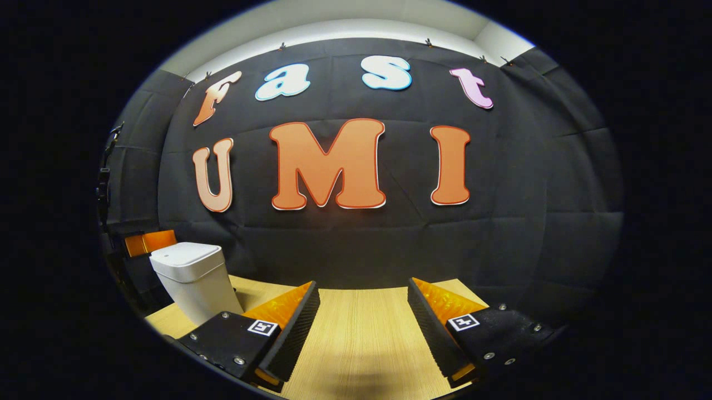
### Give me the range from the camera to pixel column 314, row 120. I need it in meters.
0.517 m

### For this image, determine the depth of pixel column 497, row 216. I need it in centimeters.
58.9 cm

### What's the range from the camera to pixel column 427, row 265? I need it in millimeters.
621 mm

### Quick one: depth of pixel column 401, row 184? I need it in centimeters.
56.1 cm

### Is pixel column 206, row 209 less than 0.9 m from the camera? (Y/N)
Y

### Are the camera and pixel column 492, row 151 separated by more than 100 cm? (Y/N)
N

